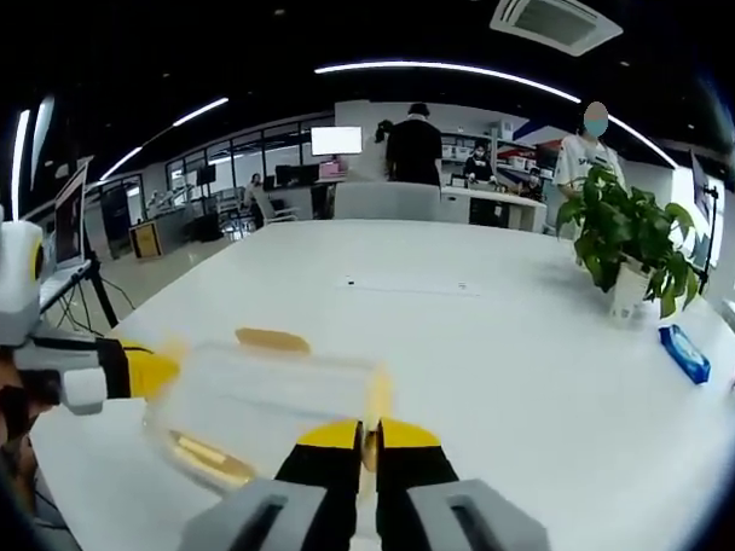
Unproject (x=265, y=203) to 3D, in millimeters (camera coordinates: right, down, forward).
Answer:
(-1020, -740, 2353)

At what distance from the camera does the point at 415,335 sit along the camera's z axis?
1.074 ft

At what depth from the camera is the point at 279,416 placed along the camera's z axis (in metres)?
0.196

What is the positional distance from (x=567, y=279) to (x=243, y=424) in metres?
0.692

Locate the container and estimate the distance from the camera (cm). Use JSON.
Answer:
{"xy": [267, 399], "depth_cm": 21.3}

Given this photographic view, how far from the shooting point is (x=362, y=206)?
1047 millimetres

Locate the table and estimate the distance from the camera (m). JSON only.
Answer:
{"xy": [388, 266], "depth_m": 0.556}

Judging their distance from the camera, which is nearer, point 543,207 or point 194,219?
point 543,207

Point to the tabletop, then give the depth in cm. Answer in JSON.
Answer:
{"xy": [485, 337], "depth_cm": 31.3}

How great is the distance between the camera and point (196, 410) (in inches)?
7.78

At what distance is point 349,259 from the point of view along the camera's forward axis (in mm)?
607

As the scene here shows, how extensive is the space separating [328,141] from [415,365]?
116.68 inches

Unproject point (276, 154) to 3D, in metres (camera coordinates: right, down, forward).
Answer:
(-2.039, -2.791, 5.049)

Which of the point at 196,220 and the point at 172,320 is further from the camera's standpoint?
the point at 196,220

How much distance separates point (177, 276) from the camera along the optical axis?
8.700ft

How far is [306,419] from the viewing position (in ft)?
0.628

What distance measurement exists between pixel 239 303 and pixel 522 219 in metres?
3.296

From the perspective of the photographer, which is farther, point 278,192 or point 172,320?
point 278,192

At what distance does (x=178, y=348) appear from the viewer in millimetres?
296

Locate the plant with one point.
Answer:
(630, 245)

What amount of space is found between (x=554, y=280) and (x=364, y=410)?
533mm
